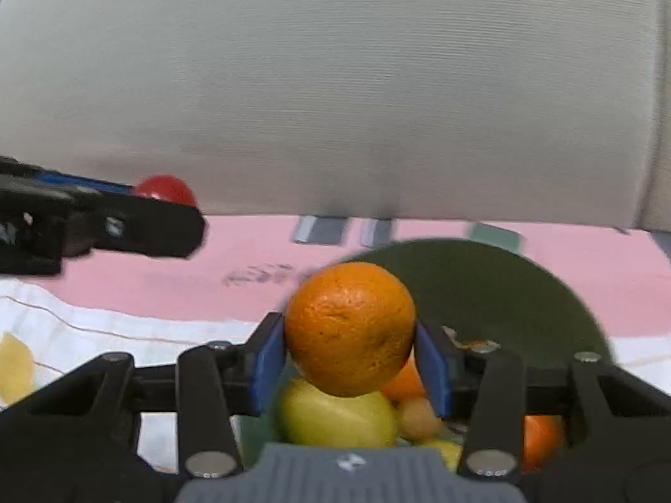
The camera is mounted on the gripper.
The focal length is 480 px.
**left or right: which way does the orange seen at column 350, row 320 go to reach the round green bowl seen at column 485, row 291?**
Right.

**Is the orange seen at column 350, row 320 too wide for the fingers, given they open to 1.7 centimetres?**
Yes.

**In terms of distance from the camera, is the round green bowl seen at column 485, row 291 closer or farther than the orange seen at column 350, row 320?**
Farther.

